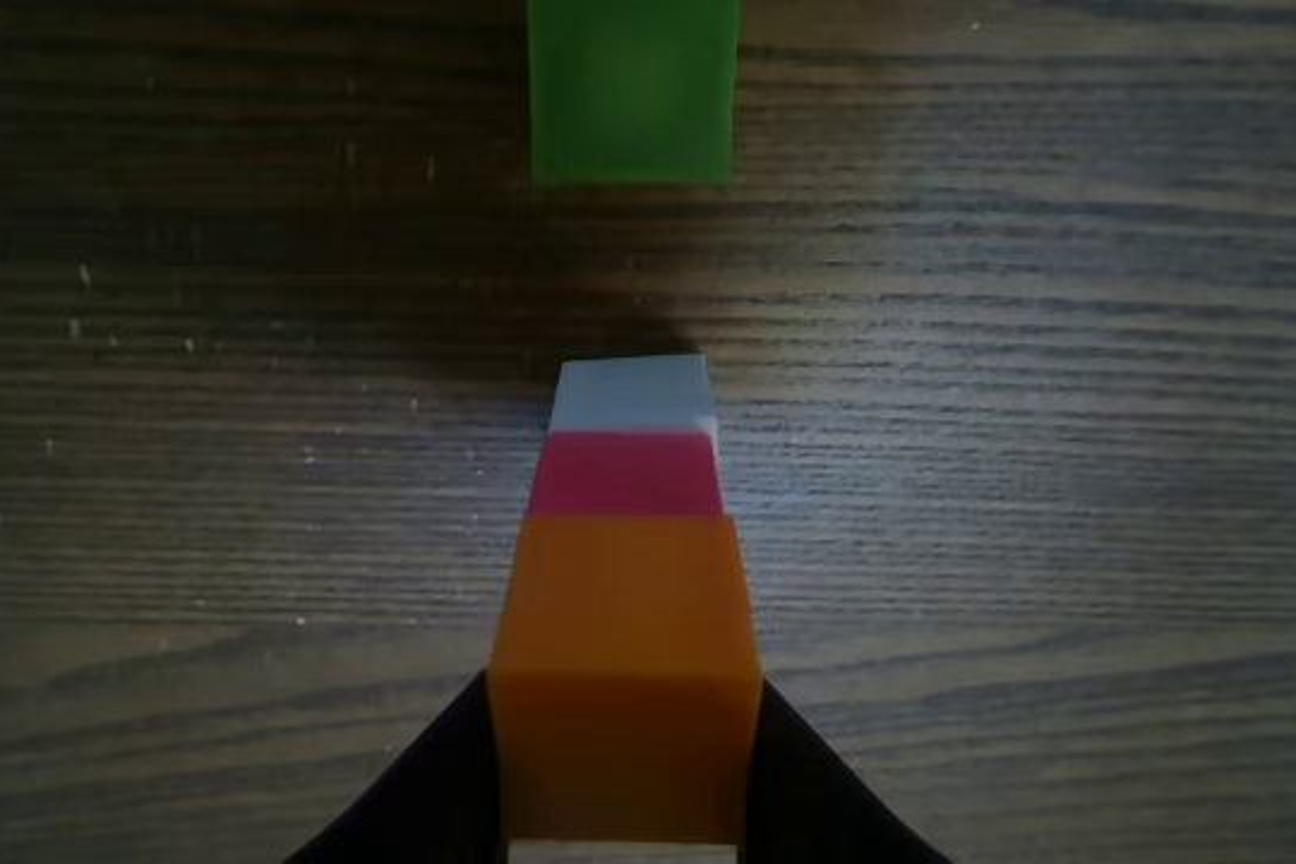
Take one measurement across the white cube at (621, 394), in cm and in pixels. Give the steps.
Real size ≈ 2.6 cm
Opposite edges: (556, 393), (712, 396)
Apparent size = √((712 - 556)² + (396 - 393)²) = 156 px
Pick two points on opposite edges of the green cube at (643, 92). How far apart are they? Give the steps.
Real size ≈ 2.6 cm
Opposite edges: (529, 92), (733, 92)
Apparent size = 733 - 529 = 204 px
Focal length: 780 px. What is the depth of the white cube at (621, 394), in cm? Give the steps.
Depth = focal length · real size / apparent size = 780 · 2.6 / 156 = 13.0 cm
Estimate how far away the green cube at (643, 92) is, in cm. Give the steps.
Depth = focal length · real size / apparent size = 780 · 2.6 / 204 = 9.9 cm
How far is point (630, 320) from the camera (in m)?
0.137
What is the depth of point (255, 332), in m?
0.139
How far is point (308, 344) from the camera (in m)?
0.140
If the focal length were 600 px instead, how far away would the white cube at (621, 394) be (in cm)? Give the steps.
Depth = focal length · real size / apparent size = 600 · 2.6 / 156 = 10.0 cm
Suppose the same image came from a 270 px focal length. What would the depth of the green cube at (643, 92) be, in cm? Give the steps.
Depth = focal length · real size / apparent size = 270 · 2.6 / 204 = 3.4 cm
